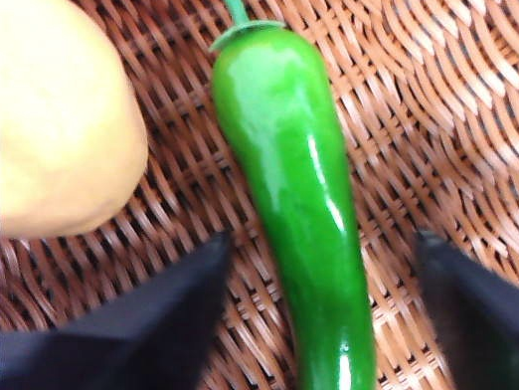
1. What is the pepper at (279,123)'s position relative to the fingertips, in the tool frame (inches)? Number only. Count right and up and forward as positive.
-0.5, 1.4, 0.1
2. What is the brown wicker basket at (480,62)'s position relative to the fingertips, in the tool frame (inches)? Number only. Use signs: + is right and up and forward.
1.8, 2.0, 0.8
